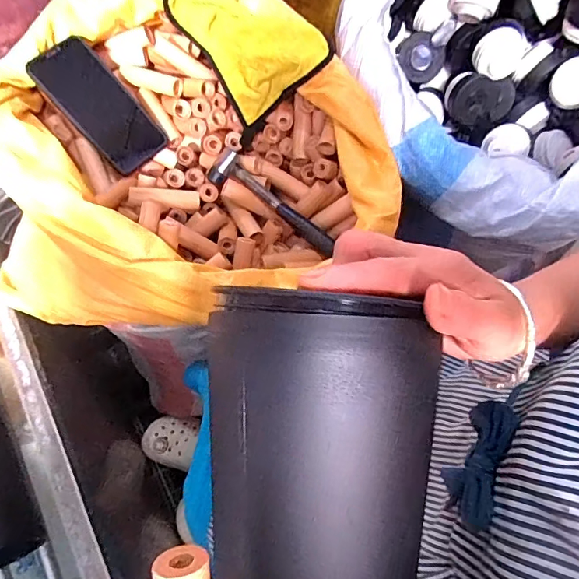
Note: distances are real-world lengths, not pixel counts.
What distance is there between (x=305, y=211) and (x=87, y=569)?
499mm

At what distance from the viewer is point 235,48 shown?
0.546 meters

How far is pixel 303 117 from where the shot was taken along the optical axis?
564 millimetres

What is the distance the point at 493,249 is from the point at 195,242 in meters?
0.458

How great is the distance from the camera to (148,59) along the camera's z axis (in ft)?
1.977

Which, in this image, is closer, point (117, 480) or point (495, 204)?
point (495, 204)

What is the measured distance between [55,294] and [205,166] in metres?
0.254

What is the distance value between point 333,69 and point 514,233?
29.2 cm

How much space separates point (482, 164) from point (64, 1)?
0.521 metres

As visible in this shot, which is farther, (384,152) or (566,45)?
(566,45)

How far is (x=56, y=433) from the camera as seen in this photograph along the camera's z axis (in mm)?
585

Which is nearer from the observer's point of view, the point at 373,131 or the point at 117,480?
the point at 373,131

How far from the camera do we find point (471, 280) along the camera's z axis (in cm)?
24.2

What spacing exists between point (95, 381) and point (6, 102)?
626mm

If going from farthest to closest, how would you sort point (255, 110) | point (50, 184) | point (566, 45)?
point (566, 45) → point (255, 110) → point (50, 184)

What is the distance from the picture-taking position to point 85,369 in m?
0.971

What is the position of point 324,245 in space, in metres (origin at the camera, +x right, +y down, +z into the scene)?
(0.043, -0.053, 0.552)

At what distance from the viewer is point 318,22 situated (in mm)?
1145

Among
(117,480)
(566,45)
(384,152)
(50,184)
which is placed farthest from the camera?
(117,480)

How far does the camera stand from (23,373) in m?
0.607

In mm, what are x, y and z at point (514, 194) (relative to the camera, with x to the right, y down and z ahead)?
(273, -115, 548)

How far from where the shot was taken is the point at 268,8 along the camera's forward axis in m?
0.557

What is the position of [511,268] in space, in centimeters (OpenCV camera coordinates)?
(37.1, -3.4, 75.0)
